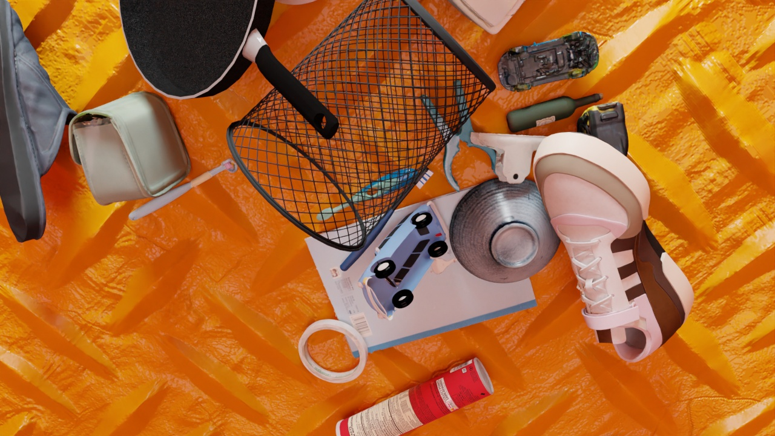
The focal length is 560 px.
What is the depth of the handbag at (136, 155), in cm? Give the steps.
Opposite edges: (73, 160), (175, 123)
True size ≈ 11.9 cm
Size in pixels = √((175 − 73)² + (160 − 123)²) = 109 px
Depth = focal length × true size ÷ size in pixels = 560 × 11.9 ÷ 109 = 61.1 cm
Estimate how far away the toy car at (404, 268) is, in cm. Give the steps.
Opposite edges: (436, 210), (367, 302)
True size ≈ 13.0 cm
Size in pixels = √((436 − 367)² + (302 − 210)²) = 115 px
Depth = focal length × true size ÷ size in pixels = 560 × 13.0 ÷ 115 = 63.3 cm
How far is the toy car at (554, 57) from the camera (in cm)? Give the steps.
Opposite edges: (498, 75), (598, 49)
True size ≈ 11.1 cm
Size in pixels = √((598 − 498)² + (75 − 49)²) = 103 px
Depth = focal length × true size ÷ size in pixels = 560 × 11.1 ÷ 103 = 60.3 cm
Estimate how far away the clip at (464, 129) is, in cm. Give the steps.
Opposite edges: (453, 85), (494, 169)
True size ≈ 10.7 cm
Size in pixels = √((494 − 453)² + (169 − 85)²) = 93 px
Depth = focal length × true size ÷ size in pixels = 560 × 10.7 ÷ 93 = 64.4 cm
